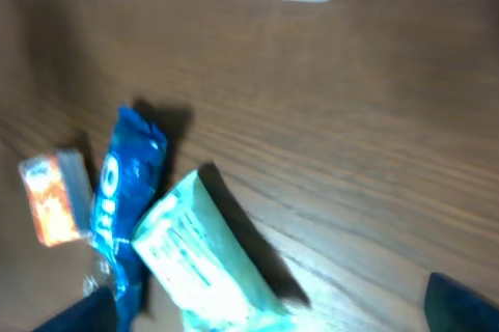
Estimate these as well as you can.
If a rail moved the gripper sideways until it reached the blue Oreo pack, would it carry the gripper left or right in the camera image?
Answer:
Left
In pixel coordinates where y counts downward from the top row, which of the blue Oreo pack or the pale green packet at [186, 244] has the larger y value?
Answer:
The pale green packet
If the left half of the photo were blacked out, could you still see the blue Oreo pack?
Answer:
No
